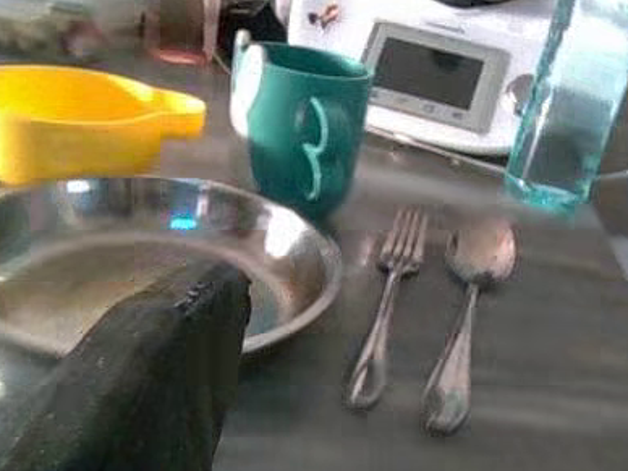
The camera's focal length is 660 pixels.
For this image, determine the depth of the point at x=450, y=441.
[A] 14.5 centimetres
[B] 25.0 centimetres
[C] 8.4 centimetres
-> [B]
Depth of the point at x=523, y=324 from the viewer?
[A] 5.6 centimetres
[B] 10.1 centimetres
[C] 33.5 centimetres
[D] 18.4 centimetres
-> [C]
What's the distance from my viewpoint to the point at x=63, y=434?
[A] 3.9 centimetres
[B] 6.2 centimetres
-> [B]
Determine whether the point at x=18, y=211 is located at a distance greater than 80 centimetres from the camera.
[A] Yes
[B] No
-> [B]
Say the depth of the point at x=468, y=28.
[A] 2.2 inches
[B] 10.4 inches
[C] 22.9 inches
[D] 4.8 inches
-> [C]
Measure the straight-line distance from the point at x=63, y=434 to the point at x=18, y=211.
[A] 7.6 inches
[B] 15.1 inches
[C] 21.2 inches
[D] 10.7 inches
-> [D]
